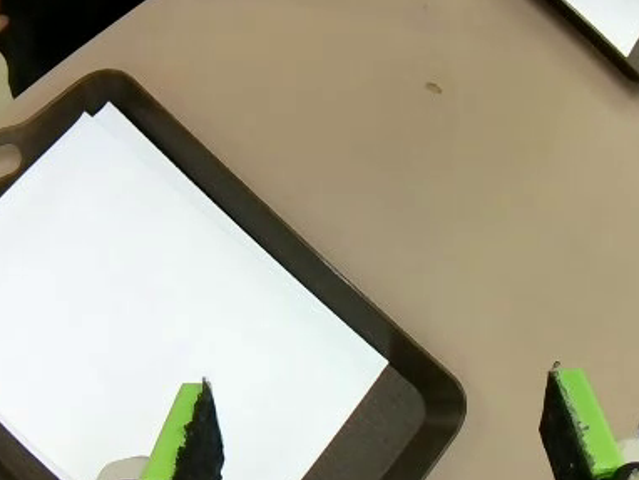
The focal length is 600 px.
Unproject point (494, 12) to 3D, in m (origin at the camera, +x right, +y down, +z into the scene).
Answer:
(0.187, -0.246, 0.600)

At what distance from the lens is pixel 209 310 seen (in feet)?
1.423

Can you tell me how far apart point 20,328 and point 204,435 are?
323 millimetres

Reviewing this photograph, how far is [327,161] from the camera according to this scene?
495 mm

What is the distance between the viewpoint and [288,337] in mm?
442

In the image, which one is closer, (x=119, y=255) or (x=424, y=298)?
(x=119, y=255)

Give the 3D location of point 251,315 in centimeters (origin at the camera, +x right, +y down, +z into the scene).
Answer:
(-5.0, 5.5, 44.0)

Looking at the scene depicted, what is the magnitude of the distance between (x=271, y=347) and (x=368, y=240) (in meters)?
0.118

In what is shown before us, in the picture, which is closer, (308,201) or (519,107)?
(308,201)

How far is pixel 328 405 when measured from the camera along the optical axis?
43.5 cm

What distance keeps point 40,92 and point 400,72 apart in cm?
32.0

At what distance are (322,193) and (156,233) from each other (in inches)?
5.37

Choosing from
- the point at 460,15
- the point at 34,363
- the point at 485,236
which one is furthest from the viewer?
the point at 460,15

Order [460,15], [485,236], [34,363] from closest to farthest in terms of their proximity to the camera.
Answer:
[34,363]
[485,236]
[460,15]

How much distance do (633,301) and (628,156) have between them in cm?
16.5

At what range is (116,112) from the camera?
455mm

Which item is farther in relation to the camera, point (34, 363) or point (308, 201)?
point (308, 201)

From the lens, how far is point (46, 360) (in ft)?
1.287

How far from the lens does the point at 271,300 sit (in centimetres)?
44.7

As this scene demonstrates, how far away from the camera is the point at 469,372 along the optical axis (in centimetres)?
47.4

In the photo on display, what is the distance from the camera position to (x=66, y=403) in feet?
1.270

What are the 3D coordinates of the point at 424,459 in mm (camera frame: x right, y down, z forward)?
(76, 164, 426)

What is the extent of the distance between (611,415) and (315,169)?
351 millimetres
